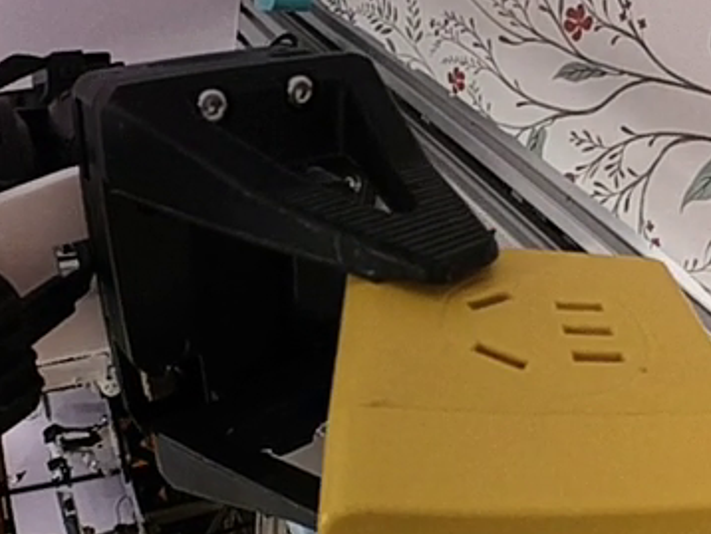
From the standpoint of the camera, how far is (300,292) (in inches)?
7.31

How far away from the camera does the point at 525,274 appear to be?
0.106 meters

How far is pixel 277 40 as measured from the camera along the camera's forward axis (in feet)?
1.771

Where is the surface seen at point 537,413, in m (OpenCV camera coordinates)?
(0.022, 0.018, 0.080)

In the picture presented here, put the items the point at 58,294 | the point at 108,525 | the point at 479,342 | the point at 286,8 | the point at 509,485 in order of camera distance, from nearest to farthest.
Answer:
the point at 509,485
the point at 479,342
the point at 58,294
the point at 286,8
the point at 108,525

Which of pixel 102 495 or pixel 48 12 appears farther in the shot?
pixel 102 495

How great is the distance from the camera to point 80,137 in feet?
0.490

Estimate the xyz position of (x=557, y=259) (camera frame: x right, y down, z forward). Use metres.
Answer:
(0.034, -0.001, 0.110)

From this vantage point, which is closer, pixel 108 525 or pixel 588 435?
pixel 588 435

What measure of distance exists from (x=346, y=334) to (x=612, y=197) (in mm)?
202

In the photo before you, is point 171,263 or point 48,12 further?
point 48,12

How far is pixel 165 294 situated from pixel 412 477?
0.340ft

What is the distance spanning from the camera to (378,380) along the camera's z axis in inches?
3.34

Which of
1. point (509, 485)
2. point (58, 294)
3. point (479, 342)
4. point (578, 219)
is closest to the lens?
point (509, 485)

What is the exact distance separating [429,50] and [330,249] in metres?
0.286

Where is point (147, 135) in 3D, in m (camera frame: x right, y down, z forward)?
(-0.039, -0.024, 0.123)

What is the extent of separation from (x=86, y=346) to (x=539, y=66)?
0.224 metres

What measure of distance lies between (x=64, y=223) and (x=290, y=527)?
595 millimetres

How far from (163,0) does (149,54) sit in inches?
2.21

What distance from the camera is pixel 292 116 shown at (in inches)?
5.68

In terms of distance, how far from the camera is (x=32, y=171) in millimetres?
205

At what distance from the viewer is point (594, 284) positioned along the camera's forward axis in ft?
0.342

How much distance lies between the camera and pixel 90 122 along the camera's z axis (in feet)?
0.441
